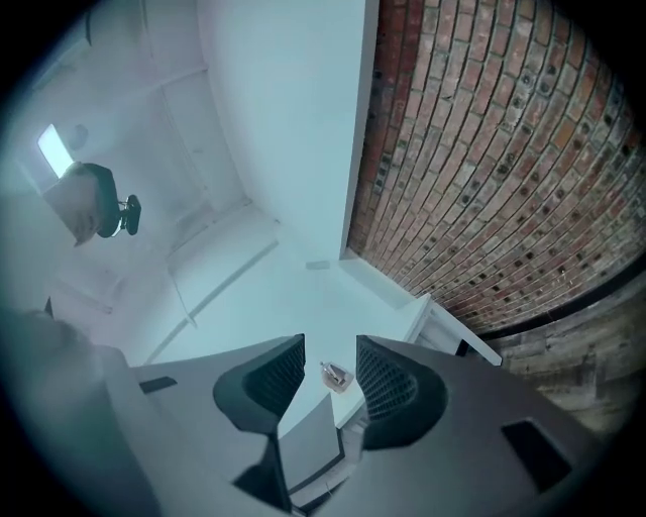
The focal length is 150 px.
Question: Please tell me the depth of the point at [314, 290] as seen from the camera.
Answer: 50.4 inches.

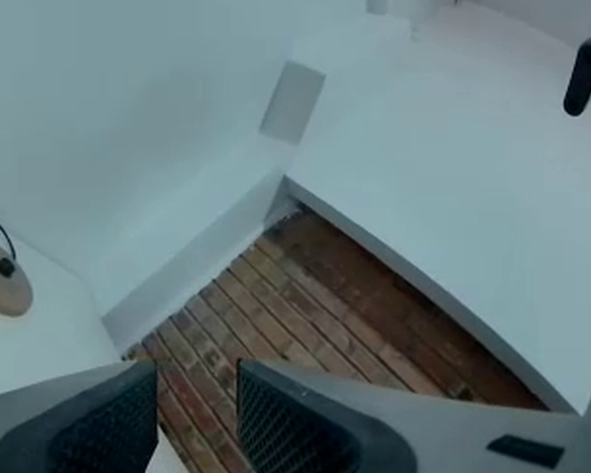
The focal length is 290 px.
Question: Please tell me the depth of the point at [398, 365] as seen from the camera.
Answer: 27.2 inches.

